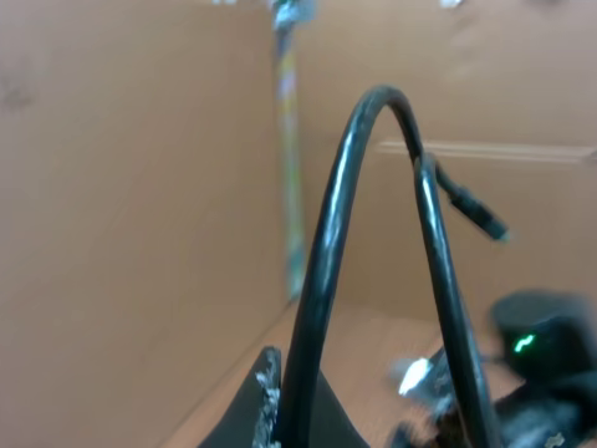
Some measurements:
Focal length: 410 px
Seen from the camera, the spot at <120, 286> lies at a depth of 61.6 cm.
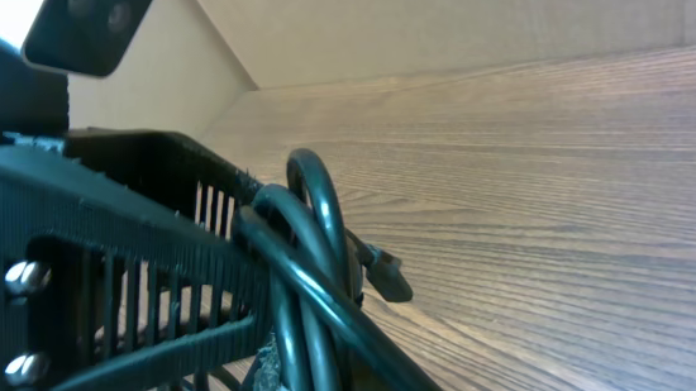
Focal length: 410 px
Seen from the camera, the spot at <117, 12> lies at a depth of 12.0 cm.
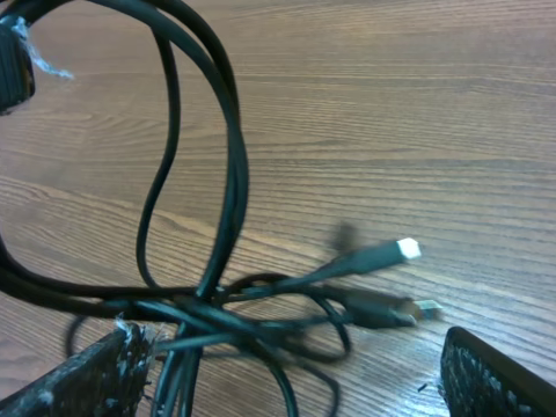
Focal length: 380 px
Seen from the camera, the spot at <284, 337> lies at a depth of 28.6 cm.
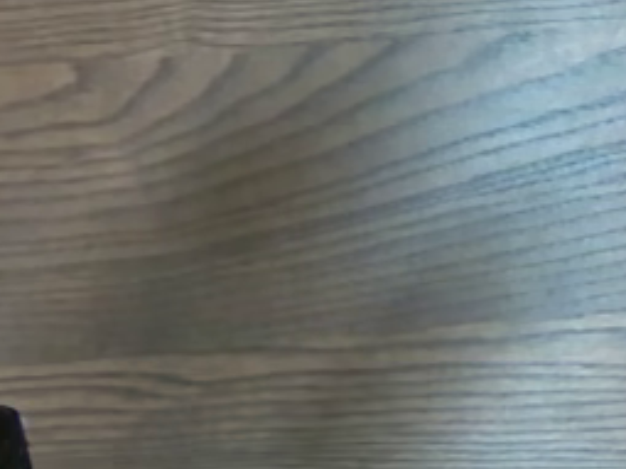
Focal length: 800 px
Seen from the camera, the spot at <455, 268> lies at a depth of 32.5 cm.
